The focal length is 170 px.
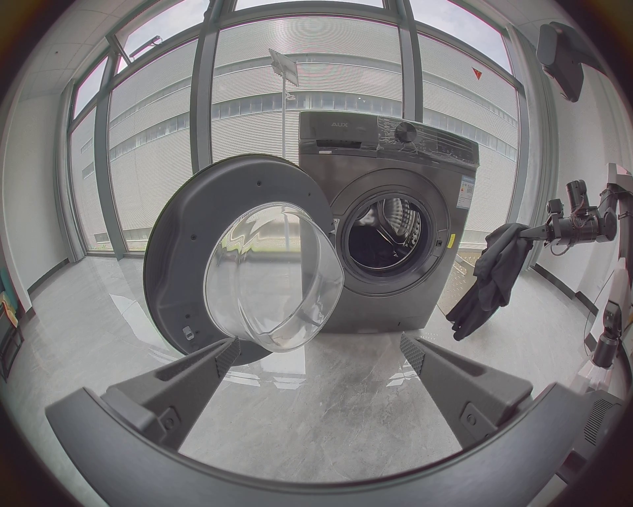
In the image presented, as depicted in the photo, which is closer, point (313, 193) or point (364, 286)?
point (313, 193)

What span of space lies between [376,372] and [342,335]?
0.742 feet

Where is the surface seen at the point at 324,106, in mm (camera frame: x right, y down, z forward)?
(59, -966, 914)

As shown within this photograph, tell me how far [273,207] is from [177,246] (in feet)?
0.55

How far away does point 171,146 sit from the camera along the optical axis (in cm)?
90.4

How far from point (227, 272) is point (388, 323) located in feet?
2.32

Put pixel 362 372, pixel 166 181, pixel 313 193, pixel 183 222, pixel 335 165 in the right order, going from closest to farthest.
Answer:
pixel 183 222
pixel 313 193
pixel 335 165
pixel 362 372
pixel 166 181

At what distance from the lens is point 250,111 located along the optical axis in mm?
941

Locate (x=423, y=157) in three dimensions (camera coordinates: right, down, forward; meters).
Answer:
(0.311, -0.276, 0.405)

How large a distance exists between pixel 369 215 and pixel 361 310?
42.4 cm

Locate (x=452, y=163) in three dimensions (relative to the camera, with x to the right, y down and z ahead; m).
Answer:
(0.420, -0.275, 0.402)

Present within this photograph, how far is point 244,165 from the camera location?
0.741 ft

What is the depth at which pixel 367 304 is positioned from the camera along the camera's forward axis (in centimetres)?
64.9

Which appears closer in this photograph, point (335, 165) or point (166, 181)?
point (335, 165)

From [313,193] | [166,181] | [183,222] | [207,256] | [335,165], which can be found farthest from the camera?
[166,181]

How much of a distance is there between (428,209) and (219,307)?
61.7 centimetres

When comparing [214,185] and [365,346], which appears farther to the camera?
[365,346]

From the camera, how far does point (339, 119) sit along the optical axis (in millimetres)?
382

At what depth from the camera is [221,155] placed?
1080 mm

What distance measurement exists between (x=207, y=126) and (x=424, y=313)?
176.6cm

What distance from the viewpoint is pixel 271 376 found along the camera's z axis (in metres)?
0.55

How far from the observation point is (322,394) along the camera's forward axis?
1.625ft

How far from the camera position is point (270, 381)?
1.745 ft
